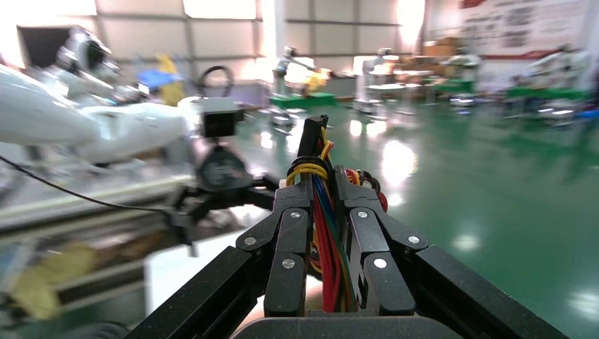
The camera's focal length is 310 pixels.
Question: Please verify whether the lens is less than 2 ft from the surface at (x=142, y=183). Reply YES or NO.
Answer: NO

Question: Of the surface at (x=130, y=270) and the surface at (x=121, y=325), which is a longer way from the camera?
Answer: The surface at (x=130, y=270)

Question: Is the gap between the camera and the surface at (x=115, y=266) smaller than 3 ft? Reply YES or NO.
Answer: NO

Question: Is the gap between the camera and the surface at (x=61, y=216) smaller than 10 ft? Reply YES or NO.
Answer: YES

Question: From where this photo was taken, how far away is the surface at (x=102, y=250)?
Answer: About 5.2 ft

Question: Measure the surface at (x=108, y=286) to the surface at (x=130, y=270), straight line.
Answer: About 0.4 ft

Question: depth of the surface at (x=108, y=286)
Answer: About 4.6 ft

